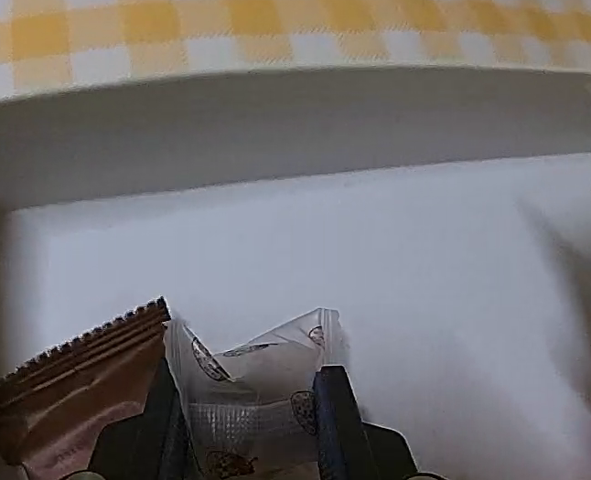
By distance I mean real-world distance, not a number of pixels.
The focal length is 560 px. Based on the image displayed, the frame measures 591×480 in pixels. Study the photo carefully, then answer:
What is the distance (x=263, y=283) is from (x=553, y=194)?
11.2cm

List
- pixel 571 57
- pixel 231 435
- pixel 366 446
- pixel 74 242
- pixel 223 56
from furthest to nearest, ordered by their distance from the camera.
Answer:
pixel 571 57
pixel 223 56
pixel 74 242
pixel 231 435
pixel 366 446

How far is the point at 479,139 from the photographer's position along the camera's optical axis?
18.3cm

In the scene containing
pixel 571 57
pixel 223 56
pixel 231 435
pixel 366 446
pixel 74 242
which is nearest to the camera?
pixel 366 446

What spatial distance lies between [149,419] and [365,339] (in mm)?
74

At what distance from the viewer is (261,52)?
180mm

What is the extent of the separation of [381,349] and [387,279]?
2.0 cm

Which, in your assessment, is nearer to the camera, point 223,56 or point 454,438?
point 454,438

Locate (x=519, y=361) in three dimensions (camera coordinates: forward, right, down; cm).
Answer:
(16.2, 6.8, 3.6)

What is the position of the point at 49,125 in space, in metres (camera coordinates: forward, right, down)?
(0.127, -0.058, -0.027)

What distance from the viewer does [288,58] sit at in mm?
182

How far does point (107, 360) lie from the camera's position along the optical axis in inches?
4.87

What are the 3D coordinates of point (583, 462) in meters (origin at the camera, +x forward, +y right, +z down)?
(0.158, 0.092, 0.070)

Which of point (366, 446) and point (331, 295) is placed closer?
point (366, 446)

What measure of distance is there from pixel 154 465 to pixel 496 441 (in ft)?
0.356

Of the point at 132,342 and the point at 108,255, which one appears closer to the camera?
the point at 132,342

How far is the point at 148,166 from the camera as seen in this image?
0.150 meters

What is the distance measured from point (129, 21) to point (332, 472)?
0.148 meters

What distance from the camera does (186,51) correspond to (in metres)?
0.172

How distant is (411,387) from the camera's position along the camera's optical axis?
0.491ft

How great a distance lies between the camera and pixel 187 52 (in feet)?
0.564

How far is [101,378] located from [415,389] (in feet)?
0.266

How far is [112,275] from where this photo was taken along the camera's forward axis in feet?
0.475
